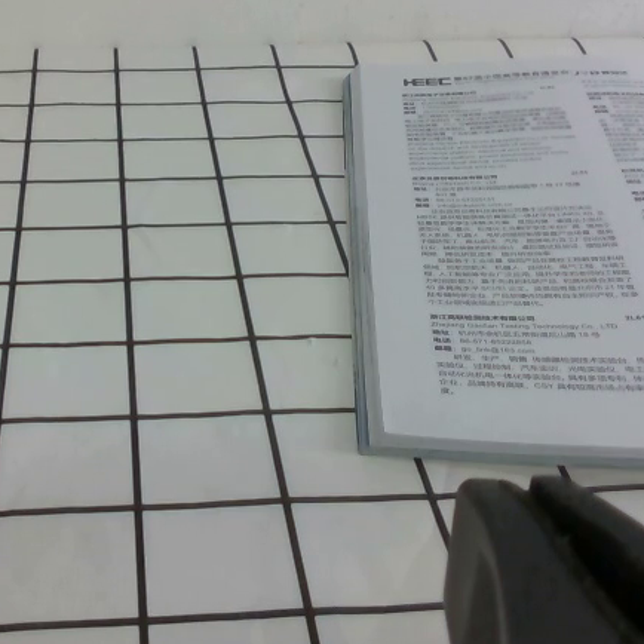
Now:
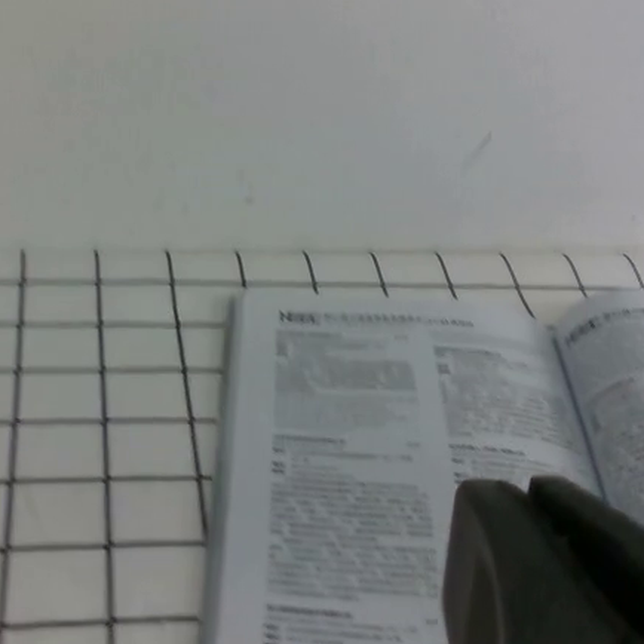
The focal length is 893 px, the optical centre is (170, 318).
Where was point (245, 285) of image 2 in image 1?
[359, 63]
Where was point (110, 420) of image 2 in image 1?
[225, 178]
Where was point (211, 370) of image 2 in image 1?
[331, 135]
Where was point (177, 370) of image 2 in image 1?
[293, 136]
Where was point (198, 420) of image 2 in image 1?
[322, 176]
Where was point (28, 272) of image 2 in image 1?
[123, 65]
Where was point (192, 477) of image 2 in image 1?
[323, 221]
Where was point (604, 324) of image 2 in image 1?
out of view
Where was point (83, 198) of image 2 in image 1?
out of view
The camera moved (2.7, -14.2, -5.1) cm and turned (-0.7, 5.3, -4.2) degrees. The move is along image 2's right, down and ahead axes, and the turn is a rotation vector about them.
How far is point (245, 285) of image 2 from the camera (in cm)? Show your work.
In image 1: (359, 63)
Lens distortion: small
Without the rotation = (359, 63) rotated by (0.7, -5.3, 4.2) degrees = (293, 67)
Parallax in y = 67 - 285 = -218 px
Pixels from centre = 67 - 318 = -251 px
Depth = (focal length * move down - pixels from centre * move ahead) / parallax = (893 * (-14.2) - (-251) * (-5.1)) / (-218) = (-12680.6 - 1280.1) / (-218) = -13960.7 / (-218) = 64.0 cm
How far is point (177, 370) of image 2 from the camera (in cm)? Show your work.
In image 1: (293, 136)
Lens distortion: small
Without the rotation = (293, 136) rotated by (0.7, -5.3, 4.2) degrees = (223, 133)
Parallax in y = 133 - 370 = -237 px
Pixels from centre = 133 - 318 = -185 px
Depth = (focal length * move down - pixels from centre * move ahead) / parallax = (893 * (-14.2) - (-185) * (-5.1)) / (-237) = (-12680.6 - 943.5) / (-237) = -13624.1 / (-237) = 57.5 cm
